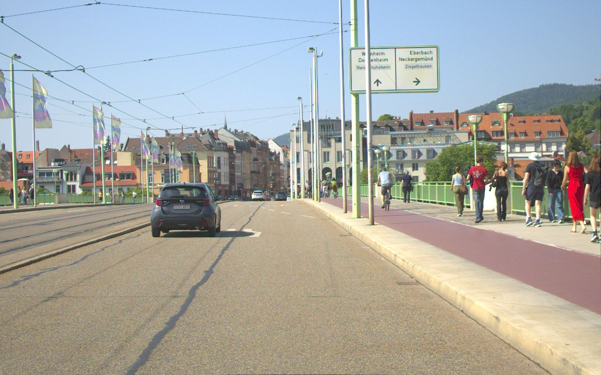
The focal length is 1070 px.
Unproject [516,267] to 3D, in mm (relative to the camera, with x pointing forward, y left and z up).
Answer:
(14818, -3010, -1156)

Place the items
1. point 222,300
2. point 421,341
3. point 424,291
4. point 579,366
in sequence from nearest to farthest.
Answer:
point 579,366 < point 421,341 < point 222,300 < point 424,291

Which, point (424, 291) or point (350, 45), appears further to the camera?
point (350, 45)

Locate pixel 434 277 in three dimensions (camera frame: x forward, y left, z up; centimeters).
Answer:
(1517, -192, -132)

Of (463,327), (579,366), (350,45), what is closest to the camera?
(579,366)

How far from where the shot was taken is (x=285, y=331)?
10502 millimetres

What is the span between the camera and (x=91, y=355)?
351 inches

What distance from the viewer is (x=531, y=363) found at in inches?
338

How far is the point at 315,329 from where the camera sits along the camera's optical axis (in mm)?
10516

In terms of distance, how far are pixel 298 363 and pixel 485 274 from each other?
19.4ft

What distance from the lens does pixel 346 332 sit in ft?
33.7

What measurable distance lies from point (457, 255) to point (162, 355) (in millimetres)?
9040

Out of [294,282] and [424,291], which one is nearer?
[424,291]

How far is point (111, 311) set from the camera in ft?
38.8

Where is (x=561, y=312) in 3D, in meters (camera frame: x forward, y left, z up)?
(10.16, -2.49, -1.21)

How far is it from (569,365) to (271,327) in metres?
3.56

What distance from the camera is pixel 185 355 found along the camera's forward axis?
29.4ft

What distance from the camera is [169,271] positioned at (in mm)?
16829

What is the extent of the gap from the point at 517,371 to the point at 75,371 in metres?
3.41

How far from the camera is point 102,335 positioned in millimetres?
10257

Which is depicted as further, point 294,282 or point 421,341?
point 294,282

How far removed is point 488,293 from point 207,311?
313cm

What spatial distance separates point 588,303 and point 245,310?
3707 millimetres
